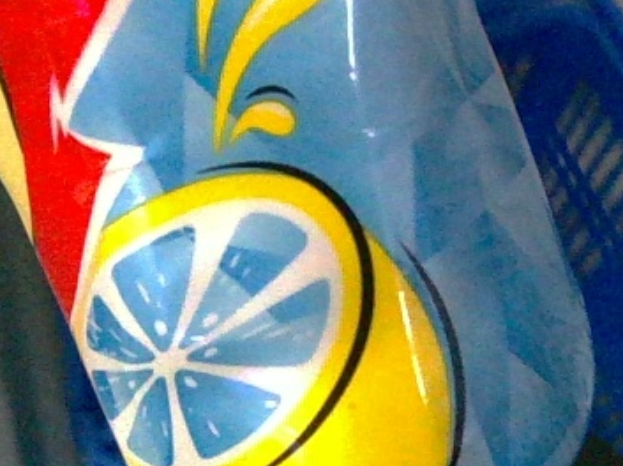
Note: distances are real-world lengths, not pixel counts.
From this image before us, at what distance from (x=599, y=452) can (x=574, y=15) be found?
367 mm

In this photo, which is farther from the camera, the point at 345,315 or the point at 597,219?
the point at 597,219

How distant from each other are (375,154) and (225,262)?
16 millimetres

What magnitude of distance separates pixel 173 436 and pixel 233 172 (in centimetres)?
2.6

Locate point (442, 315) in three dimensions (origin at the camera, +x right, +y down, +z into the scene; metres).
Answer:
(0.012, 0.007, 0.063)

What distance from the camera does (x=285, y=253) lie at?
0.204 feet

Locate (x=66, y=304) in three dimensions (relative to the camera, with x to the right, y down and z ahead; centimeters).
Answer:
(-2.5, 0.7, 7.0)

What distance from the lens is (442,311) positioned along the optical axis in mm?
63

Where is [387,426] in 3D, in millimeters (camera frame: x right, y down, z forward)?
(7, 17, 62)

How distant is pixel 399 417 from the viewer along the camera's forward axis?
0.202ft

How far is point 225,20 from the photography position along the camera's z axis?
0.06 m

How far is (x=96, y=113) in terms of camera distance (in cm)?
6.4

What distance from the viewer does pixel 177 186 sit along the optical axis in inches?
2.51

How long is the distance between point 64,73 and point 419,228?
0.113 ft

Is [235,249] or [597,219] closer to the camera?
[235,249]

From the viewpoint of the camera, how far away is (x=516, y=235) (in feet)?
0.23

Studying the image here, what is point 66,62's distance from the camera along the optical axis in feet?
0.21

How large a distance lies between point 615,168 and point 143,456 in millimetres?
404

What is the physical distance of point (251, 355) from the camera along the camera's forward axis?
0.205ft

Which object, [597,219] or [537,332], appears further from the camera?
[597,219]
